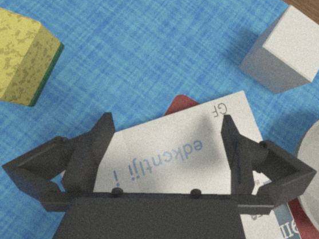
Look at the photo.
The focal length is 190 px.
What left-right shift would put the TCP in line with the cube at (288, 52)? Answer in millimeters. right: 93 mm
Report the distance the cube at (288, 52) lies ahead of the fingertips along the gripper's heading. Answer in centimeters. 3 cm
